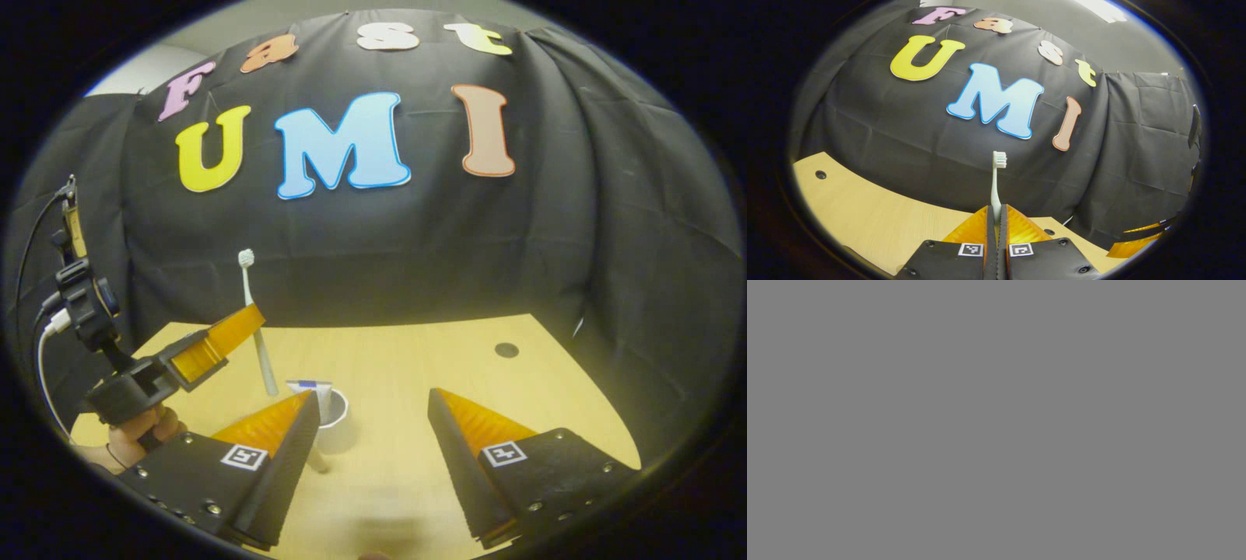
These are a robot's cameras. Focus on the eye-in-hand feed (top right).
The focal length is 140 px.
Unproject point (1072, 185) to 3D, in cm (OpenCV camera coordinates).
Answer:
(48.1, 32.2, 74.2)

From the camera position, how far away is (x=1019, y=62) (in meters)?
0.662

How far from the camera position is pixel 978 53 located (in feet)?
1.960

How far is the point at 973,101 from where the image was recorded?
22.84 inches

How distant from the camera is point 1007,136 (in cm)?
61.5

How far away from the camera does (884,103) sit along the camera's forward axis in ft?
1.459

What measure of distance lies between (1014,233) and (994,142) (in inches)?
20.59

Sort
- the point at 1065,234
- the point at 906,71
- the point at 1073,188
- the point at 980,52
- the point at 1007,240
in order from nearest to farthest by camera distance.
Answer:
the point at 1007,240, the point at 1065,234, the point at 906,71, the point at 980,52, the point at 1073,188

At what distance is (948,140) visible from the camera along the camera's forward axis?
53.9 cm

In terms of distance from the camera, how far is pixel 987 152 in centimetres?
58.7

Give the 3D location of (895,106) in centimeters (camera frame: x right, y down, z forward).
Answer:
(-43.4, -16.8, 46.7)

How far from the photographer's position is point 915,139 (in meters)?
0.496

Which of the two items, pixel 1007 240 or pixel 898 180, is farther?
pixel 898 180

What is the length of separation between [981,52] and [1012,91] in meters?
0.313

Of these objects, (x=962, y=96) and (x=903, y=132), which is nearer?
(x=903, y=132)

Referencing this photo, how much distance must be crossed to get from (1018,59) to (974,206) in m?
0.896

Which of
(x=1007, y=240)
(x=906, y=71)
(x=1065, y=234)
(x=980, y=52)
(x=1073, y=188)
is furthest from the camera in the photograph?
(x=1073, y=188)

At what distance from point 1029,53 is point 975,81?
0.437 metres

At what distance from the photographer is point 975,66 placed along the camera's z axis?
592mm

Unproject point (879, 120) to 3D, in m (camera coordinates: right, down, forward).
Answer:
(-0.509, -0.104, 0.436)

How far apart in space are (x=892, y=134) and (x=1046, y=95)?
0.781 m

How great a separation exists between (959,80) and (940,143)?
0.331 m

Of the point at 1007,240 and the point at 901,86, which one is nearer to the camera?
the point at 1007,240
